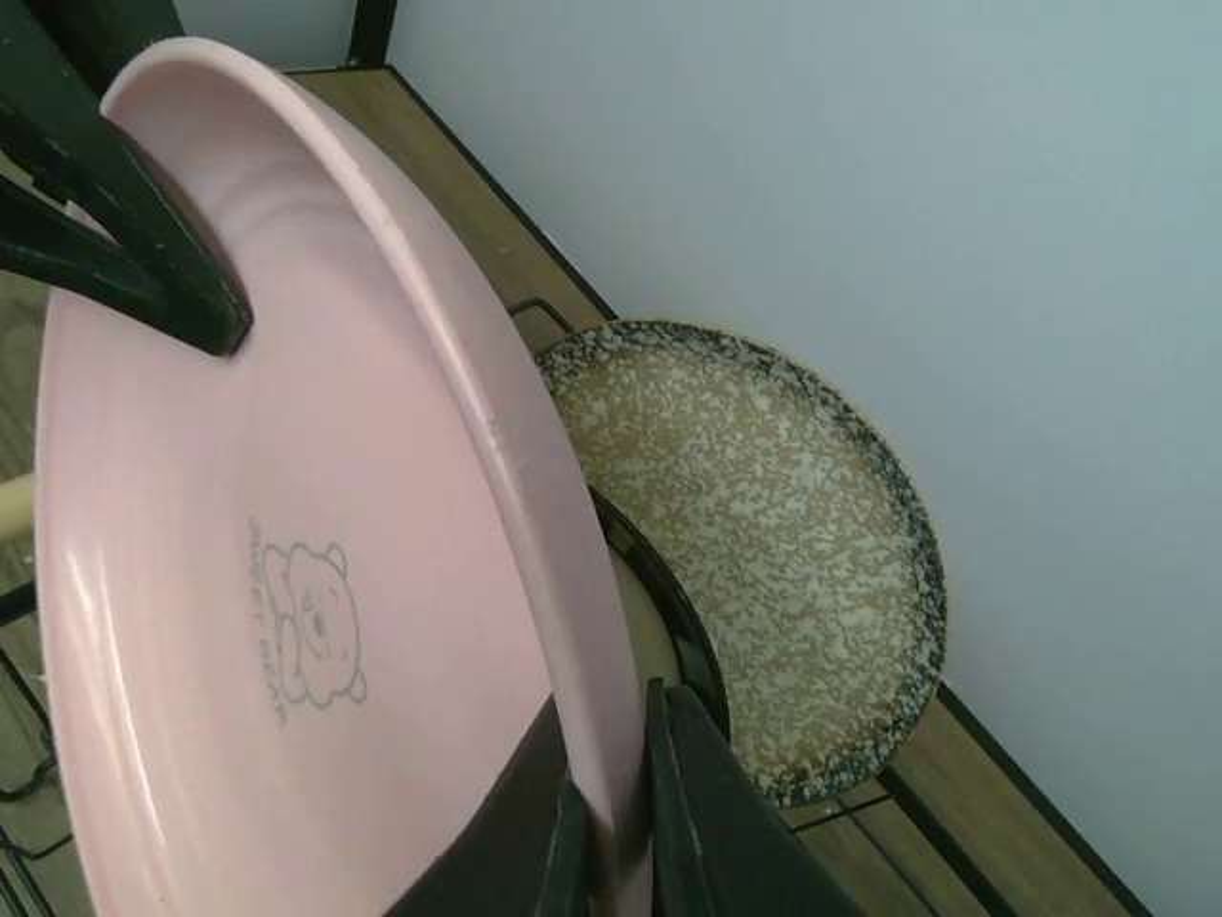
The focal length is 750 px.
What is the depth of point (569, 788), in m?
0.07
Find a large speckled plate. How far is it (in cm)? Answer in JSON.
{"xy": [778, 505], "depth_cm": 36.2}
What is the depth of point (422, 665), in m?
0.13
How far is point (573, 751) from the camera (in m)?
0.07
